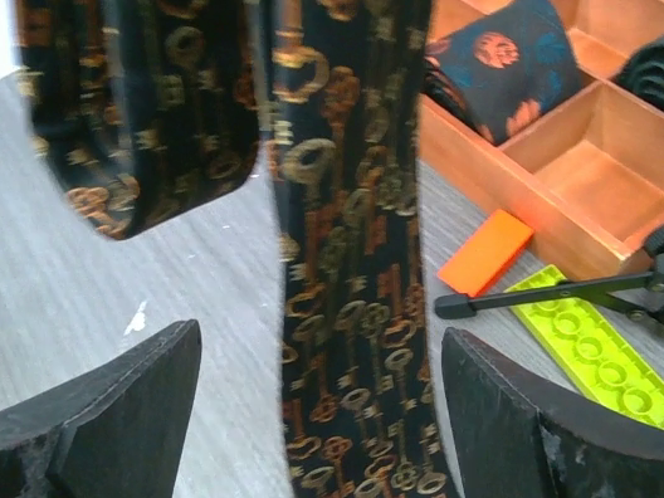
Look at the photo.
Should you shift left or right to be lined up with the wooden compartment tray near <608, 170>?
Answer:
From what I can see, right.
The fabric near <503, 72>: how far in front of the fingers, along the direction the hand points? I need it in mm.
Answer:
Approx. 195 mm.
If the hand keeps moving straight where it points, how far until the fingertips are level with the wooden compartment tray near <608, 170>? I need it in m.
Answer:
Close to 0.183 m.
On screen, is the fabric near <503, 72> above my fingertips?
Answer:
Yes.
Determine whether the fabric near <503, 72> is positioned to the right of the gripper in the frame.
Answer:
Yes
